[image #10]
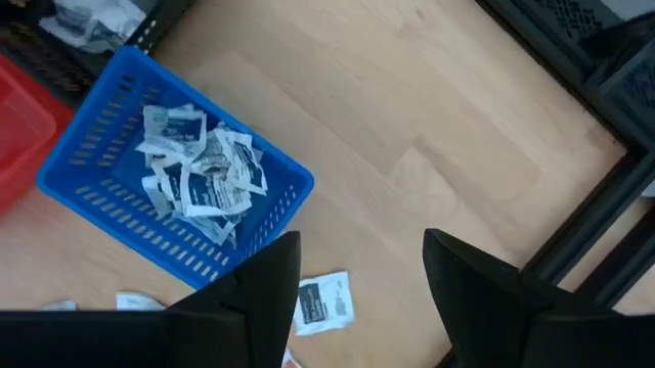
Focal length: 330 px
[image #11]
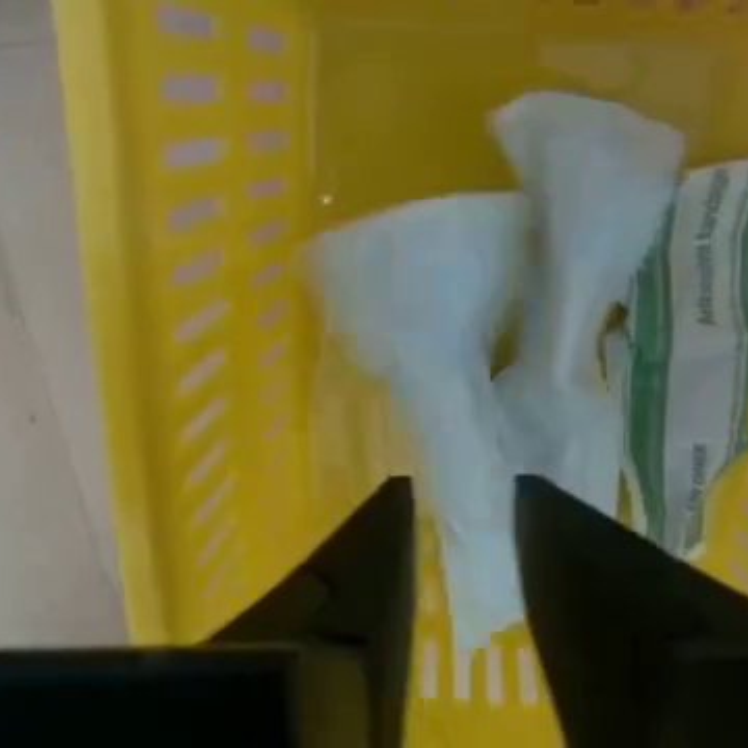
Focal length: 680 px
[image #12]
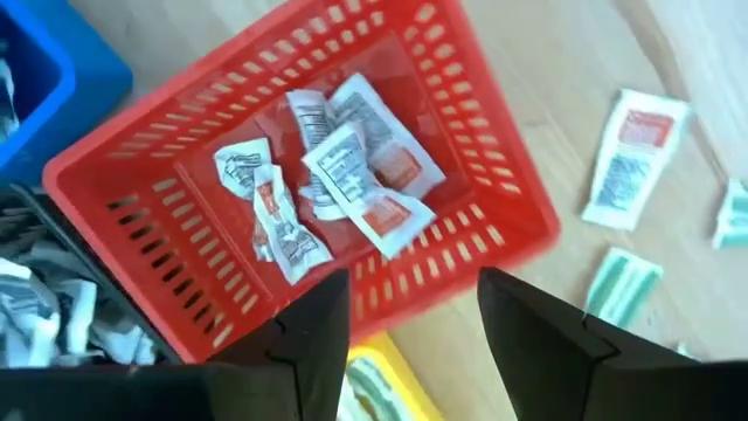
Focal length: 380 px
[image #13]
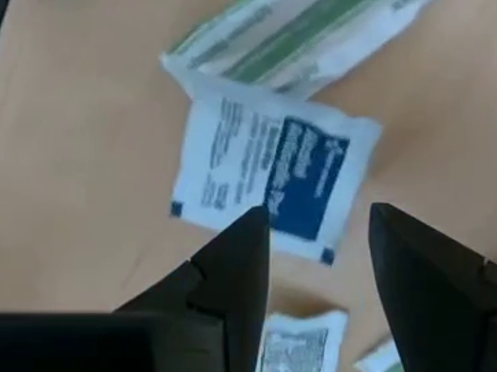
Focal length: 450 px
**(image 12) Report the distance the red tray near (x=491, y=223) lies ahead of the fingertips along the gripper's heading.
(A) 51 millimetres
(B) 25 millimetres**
(A)

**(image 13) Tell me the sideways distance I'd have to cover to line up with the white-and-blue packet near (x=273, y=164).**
Left 11 millimetres

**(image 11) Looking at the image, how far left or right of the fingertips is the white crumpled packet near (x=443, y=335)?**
Left 3 millimetres

